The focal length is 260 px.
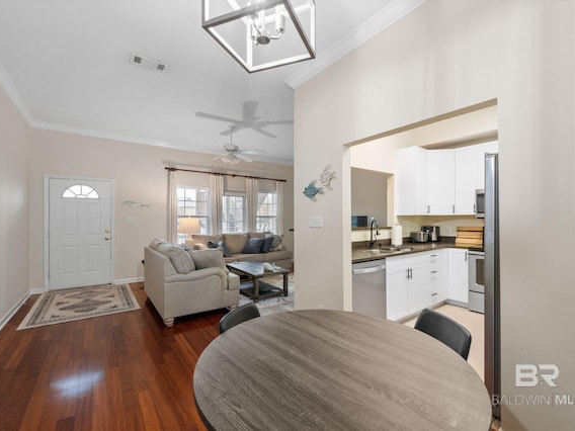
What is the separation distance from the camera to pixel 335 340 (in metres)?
1.19

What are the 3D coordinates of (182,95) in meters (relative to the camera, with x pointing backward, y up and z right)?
(-3.46, 1.58, -1.37)

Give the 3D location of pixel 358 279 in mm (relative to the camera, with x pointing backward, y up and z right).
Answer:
(-2662, -656, 732)

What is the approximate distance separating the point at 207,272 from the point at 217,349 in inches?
95.9

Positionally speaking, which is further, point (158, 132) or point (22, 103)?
point (158, 132)

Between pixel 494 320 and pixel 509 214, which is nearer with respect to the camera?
pixel 509 214

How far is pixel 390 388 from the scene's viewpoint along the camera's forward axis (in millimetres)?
837

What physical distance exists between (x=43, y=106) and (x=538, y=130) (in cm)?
559

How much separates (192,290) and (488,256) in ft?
9.99

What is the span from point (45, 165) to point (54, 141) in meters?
0.45

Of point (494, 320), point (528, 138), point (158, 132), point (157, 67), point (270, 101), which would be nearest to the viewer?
point (528, 138)

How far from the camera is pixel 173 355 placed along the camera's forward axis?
8.19ft

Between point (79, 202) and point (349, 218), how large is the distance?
16.2 feet

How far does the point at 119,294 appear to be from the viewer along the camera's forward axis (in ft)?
14.4

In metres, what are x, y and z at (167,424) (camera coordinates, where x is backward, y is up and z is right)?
(-1.67, -1.32, -0.75)

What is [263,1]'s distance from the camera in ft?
3.55

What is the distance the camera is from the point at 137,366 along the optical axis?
7.60ft

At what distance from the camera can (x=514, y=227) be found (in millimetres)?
1401

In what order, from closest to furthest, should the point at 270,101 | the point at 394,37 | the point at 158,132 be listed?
1. the point at 394,37
2. the point at 270,101
3. the point at 158,132

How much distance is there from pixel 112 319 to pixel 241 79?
337cm

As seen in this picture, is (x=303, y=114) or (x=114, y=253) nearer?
(x=303, y=114)

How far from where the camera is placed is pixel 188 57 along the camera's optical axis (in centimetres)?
265

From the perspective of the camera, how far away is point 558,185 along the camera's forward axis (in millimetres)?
1253
